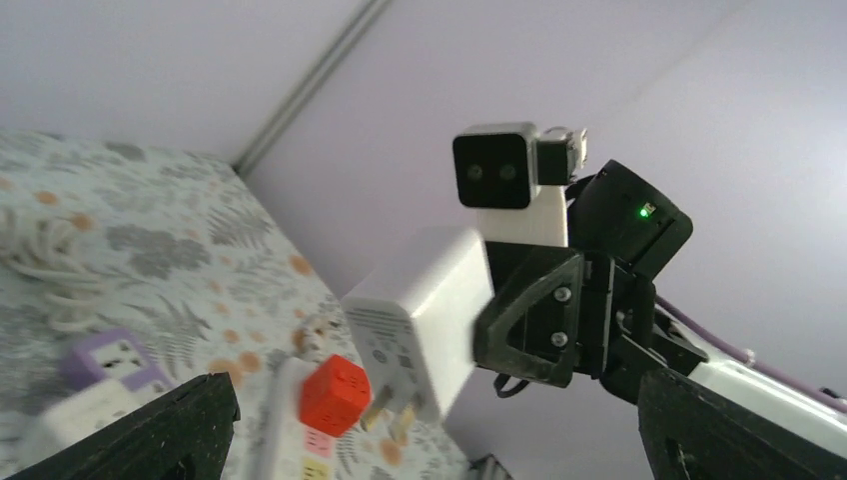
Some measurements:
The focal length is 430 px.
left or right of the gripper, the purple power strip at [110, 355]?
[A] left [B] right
[A] left
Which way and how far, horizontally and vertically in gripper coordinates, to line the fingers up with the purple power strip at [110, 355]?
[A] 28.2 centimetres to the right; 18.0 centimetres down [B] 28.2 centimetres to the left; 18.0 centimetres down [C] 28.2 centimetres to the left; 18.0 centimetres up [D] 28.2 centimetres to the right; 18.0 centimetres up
[B] 28.2 centimetres to the left; 18.0 centimetres down
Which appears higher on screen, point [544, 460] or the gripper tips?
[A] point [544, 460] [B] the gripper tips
[B] the gripper tips
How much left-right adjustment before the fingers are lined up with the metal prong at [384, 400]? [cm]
1.6 centimetres to the left
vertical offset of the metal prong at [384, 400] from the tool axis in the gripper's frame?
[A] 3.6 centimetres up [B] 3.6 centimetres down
[B] 3.6 centimetres down
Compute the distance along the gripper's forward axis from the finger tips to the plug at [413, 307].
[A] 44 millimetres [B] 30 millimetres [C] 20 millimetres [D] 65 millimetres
[B] 30 millimetres
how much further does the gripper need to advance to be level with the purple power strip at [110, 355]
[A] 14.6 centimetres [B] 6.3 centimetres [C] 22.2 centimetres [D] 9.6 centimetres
[C] 22.2 centimetres
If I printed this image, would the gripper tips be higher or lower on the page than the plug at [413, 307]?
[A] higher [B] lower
[B] lower
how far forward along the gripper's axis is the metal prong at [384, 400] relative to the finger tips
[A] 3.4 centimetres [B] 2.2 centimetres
[A] 3.4 centimetres
